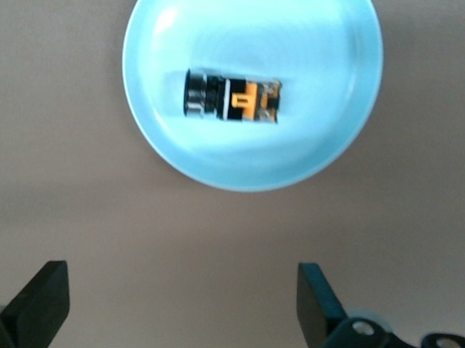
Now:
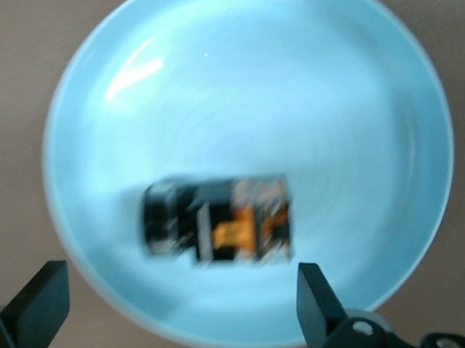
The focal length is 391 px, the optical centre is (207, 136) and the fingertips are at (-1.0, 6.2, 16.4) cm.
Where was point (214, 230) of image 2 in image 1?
[231, 97]
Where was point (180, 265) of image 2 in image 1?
[206, 120]
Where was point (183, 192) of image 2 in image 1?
[211, 77]
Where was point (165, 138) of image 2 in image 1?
[201, 41]
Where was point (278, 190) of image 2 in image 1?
[273, 79]
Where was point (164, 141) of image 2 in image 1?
[200, 43]
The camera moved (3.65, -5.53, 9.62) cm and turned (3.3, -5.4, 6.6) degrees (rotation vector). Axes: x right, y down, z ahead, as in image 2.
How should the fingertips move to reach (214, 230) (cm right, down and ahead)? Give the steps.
Same point in image 1: (231, 97)
Lens distortion: small
With the camera's turn undone = (231, 97) rotated by (-3.3, 5.4, -6.6) degrees = (265, 115)
Shift in y = 115 - 230 = -115 px
Pixels from centre = 115 - 136 = -21 px
Depth = (focal length * move down - pixels from centre * move ahead) / shift = (391 * (-5.53) - (-21) * 9.62) / (-115) = (-2162.23 - (-202.02)) / (-115) = -1960.21 / (-115) = 17.0 cm
Right of the camera = (x - centre x) * depth / focal length = (214 - 207) * 17.0 / 391 = 0.3 cm
Down from the camera = (y - centre y) * depth / focal length = (230 - 136) * 17.0 / 391 = 4.1 cm
Offset = (right, down, depth) - fingertips = (0.3, 4.1, 17.0) - (-1.0, 6.2, 16.4) = (1.3, -2.1, 0.6) cm
Between the fingers? no
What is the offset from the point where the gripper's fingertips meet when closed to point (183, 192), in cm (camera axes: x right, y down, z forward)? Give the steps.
Same point in image 1: (211, 77)
Lens distortion: small
With the camera's turn undone = (211, 77) rotated by (-3.3, 5.4, -6.6) degrees = (242, 97)
Shift in y = 97 - 192 = -95 px
Pixels from centre = 97 - 136 = -39 px
Depth = (focal length * move down - pixels from centre * move ahead) / shift = (391 * (-5.53) - (-39) * 9.62) / (-95) = (-2162.23 - (-375.18)) / (-95) = -1787.05 / (-95) = 18.8 cm
Right of the camera = (x - centre x) * depth / focal length = (183 - 207) * 18.8 / 391 = -1.2 cm
Down from the camera = (y - centre y) * depth / focal length = (192 - 136) * 18.8 / 391 = 2.7 cm
Offset = (right, down, depth) - fingertips = (-1.2, 2.7, 18.8) - (-1.0, 6.2, 16.4) = (-0.2, -3.5, 2.4) cm
Between the fingers? no
